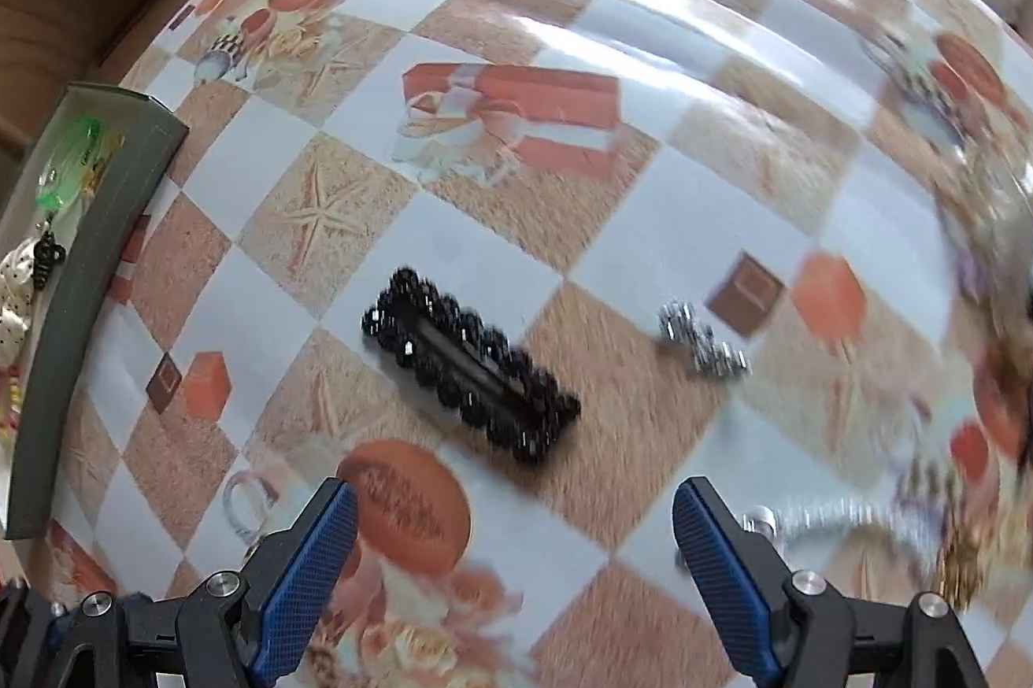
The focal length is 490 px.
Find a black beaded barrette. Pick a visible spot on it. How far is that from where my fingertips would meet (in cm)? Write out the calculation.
Where the fingertips would meet: pixel (518, 493), depth: about 12.9 cm
Black beaded barrette: pixel (502, 394), depth: about 15.0 cm
Forward = object depth - fingertip depth = 15.0 - 12.9 = 2.1 cm
Right of the fingertips: about -0.5 cm
Down from the fingertips: about -2.6 cm
Total distance = sqrt(forward^2 + right^2 + down^2) = sqrt(2.1^2 + (-0.5)^2 + (-2.6)^2) = 3.4 cm
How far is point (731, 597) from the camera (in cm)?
7.6
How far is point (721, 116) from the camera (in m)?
0.16
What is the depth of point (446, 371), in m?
0.15
